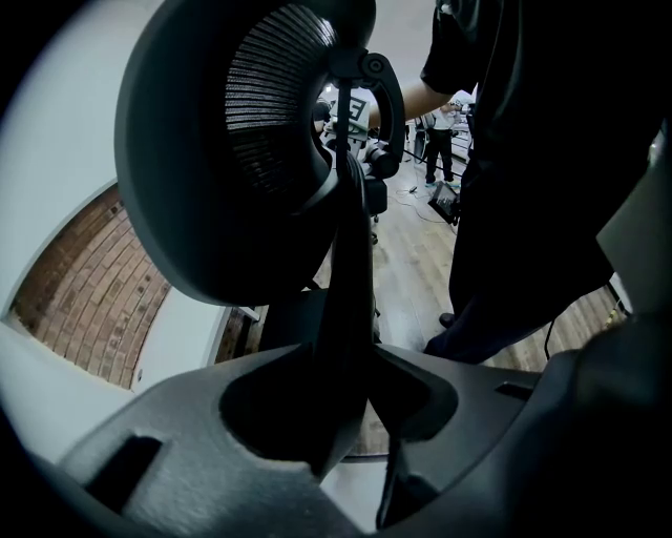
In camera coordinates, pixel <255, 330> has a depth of 4.0 feet.
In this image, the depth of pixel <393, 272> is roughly 4.0 feet.
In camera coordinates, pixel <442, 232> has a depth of 4.4 feet.
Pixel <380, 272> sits 4.1 feet from the camera.
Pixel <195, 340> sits 1.2 feet from the camera.
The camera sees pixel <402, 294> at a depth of 3.5 feet.
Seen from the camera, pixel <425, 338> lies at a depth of 2.8 feet.
